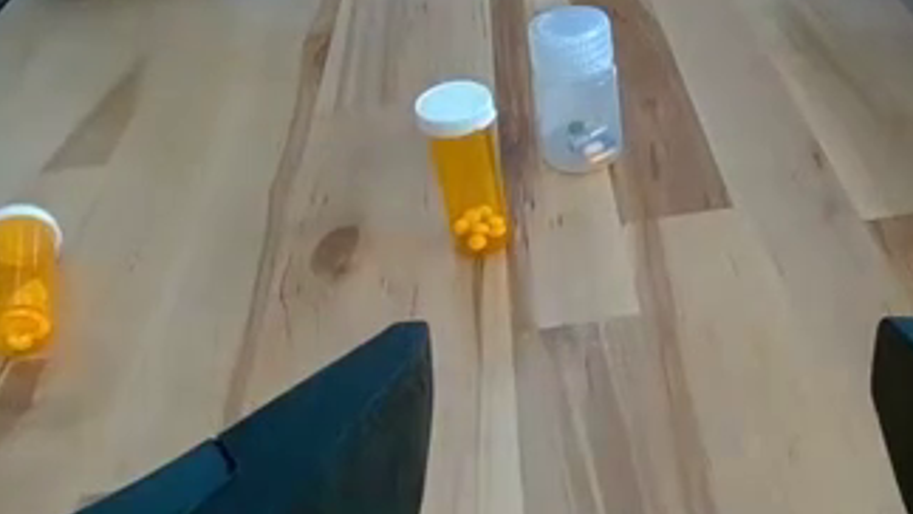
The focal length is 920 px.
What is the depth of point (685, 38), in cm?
46.4
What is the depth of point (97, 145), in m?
0.435
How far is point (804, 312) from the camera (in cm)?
30.5
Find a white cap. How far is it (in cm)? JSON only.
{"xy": [453, 108], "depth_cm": 31.1}
